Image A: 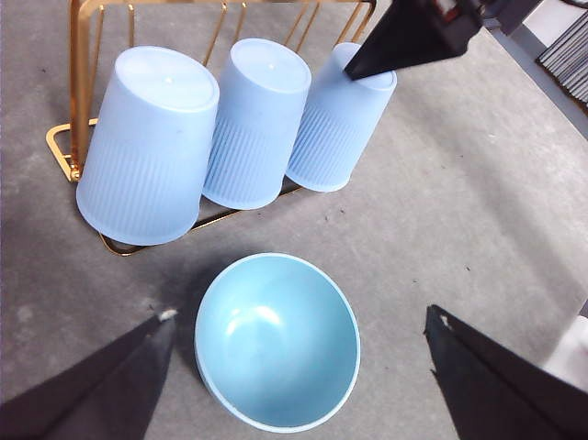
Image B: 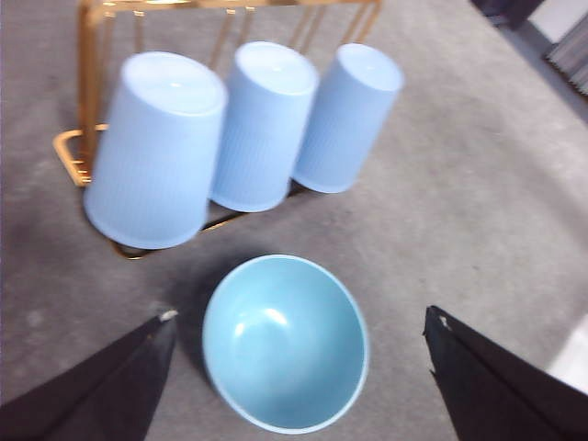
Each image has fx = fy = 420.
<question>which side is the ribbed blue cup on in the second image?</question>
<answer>left</answer>
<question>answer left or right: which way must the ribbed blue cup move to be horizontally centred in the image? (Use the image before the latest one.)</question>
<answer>right</answer>
